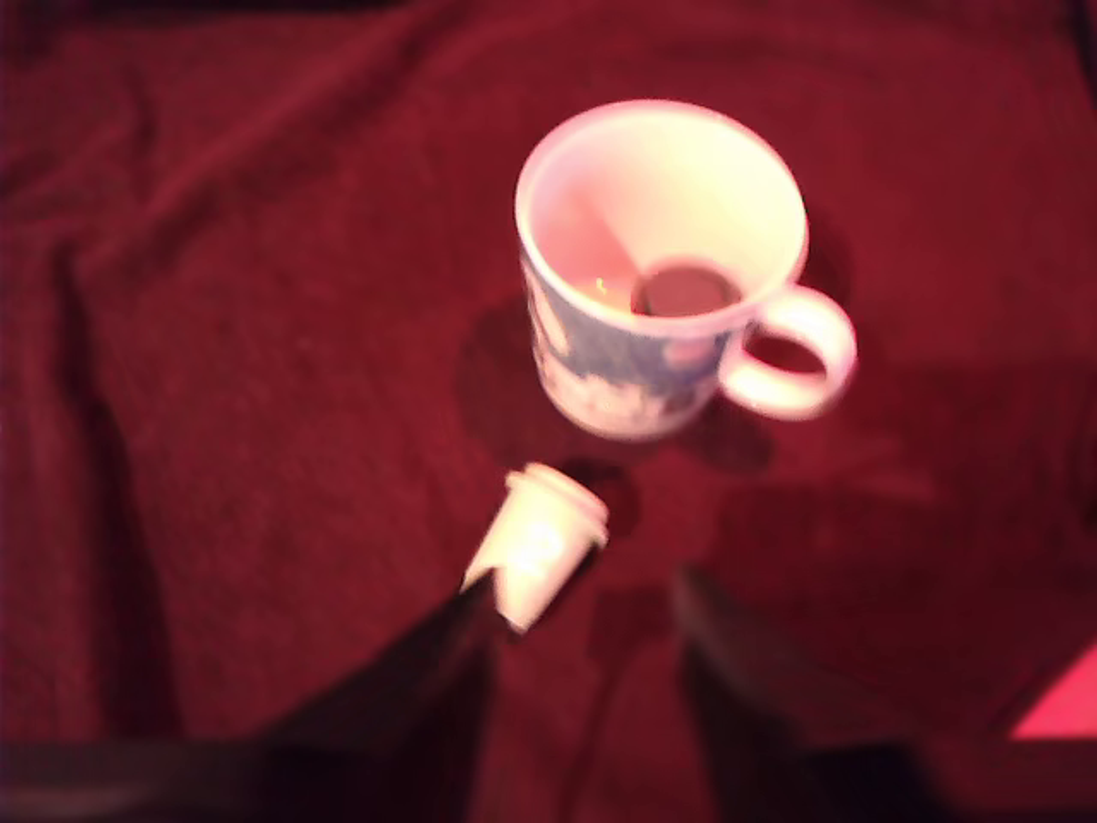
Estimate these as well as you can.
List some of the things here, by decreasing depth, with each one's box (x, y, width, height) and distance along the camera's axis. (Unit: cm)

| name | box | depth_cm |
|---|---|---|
| red cloth | [2, 0, 1095, 821] | 27.8 |
| white ceramic mug | [516, 101, 341, 338] | 25.9 |

